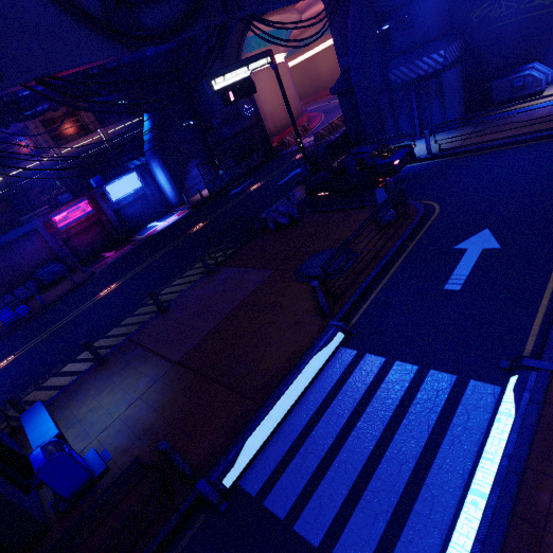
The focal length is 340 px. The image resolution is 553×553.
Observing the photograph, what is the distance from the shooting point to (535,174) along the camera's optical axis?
1177cm

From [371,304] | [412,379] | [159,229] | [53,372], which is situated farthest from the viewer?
[159,229]

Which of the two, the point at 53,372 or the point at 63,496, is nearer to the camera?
the point at 63,496

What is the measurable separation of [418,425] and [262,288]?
7045mm

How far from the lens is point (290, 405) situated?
7181 mm

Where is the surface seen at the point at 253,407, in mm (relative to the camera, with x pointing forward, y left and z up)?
(7328, 519, -2907)

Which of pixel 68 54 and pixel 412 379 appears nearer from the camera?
pixel 412 379

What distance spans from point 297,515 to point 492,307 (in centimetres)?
580

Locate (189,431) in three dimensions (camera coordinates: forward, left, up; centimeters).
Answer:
(741, 200, -353)

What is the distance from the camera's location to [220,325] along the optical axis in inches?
426

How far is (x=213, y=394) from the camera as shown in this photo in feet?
26.8

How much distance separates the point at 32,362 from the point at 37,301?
418 inches

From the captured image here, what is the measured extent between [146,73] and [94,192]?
34.6 feet

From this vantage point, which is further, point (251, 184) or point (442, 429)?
point (251, 184)

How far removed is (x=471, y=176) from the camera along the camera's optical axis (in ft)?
44.3

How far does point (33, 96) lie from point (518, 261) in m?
28.0

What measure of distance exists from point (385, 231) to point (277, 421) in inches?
305

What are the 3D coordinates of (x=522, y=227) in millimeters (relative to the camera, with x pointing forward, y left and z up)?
(9585, -6587, 1289)

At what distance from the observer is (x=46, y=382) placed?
12.5m

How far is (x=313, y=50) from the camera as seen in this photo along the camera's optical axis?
67133mm

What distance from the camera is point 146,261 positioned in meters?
21.6

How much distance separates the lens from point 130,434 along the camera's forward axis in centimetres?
802

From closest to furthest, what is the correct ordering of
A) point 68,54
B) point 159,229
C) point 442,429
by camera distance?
point 442,429, point 68,54, point 159,229
